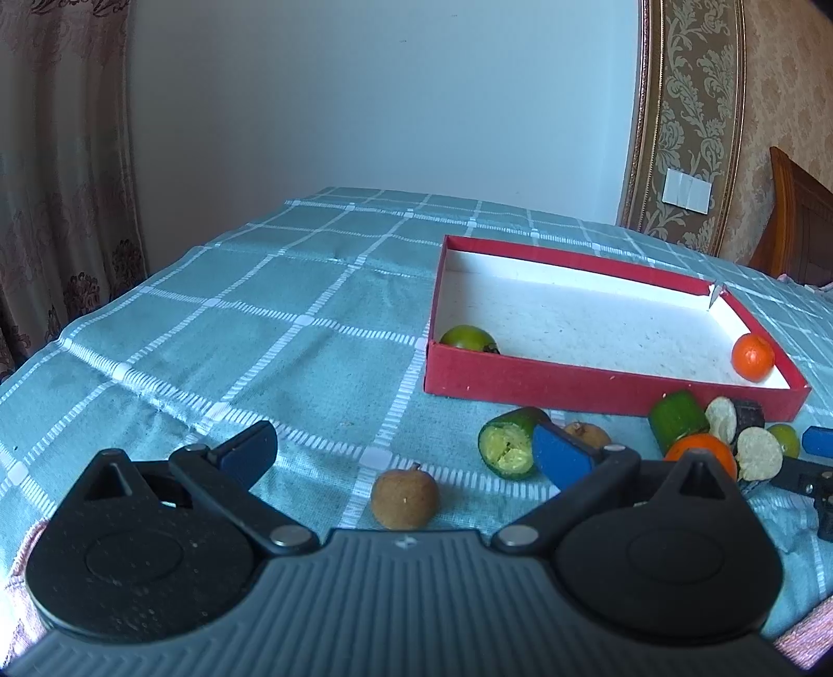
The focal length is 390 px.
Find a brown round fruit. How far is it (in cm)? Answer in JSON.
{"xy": [403, 497], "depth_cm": 13.4}
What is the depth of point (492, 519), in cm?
14.8
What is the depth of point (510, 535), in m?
0.06
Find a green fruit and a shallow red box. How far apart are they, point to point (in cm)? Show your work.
Green fruit: at (467, 337), depth ≈ 20.8 cm
Shallow red box: at (588, 332), depth ≈ 28.1 cm
Difference in the image plane ≈ 11.0 cm
Depth difference = 28.1 - 20.8 = 7.3 cm
Total distance = sqrt(difference in the image plane^2 + depth difference^2) = sqrt(11.0^2 + 7.3^2) = 13.2 cm
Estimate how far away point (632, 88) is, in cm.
66.3
